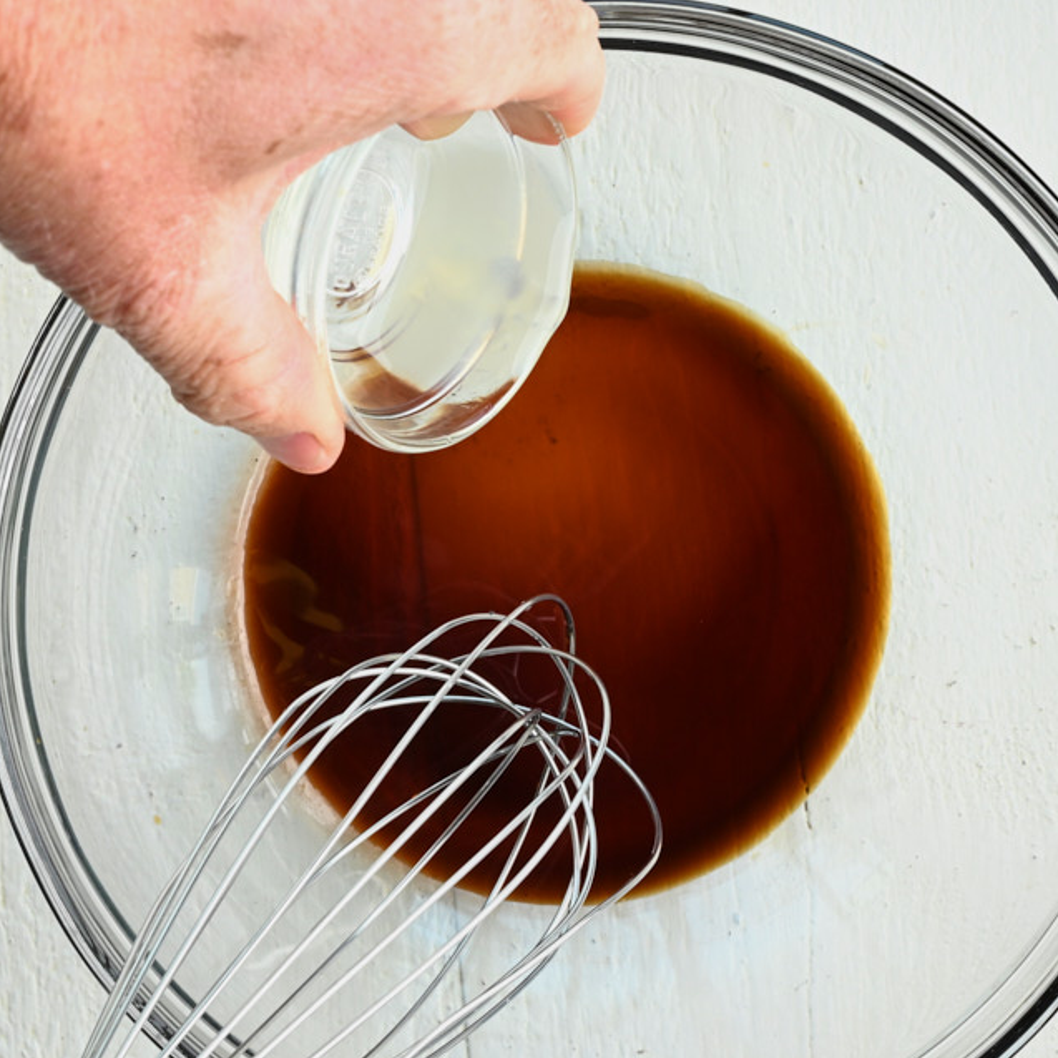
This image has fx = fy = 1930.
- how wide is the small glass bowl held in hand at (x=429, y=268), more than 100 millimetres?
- No
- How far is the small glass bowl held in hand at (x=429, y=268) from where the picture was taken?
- Roughly 326 millimetres
